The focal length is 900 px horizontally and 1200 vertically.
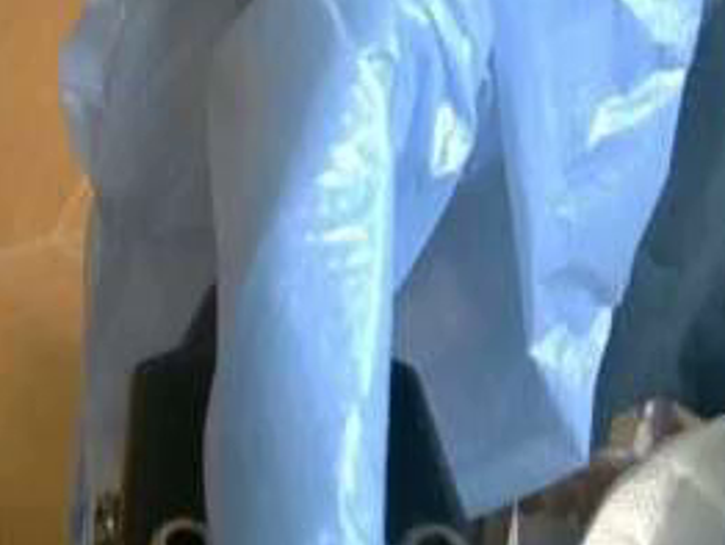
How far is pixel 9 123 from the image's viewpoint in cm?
53.8

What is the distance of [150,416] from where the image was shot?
113 mm

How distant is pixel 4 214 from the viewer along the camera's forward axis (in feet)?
1.673

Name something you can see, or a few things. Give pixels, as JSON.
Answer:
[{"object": "blue bag", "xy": [413, 84]}]

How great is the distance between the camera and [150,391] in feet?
0.379

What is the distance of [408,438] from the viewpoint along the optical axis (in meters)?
0.118
